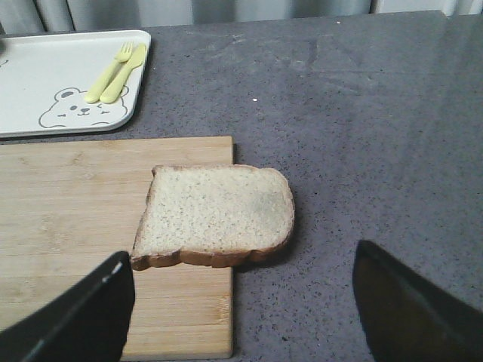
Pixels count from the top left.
forward gap from the jaw tips along the gripper's pointing direction to the wooden board @ (72, 196) (centimetres): 24.5
lateral correction for the bread @ (219, 215): left
the wooden board @ (72, 196) sideways correction (centimetres; count right as positive): -17.2
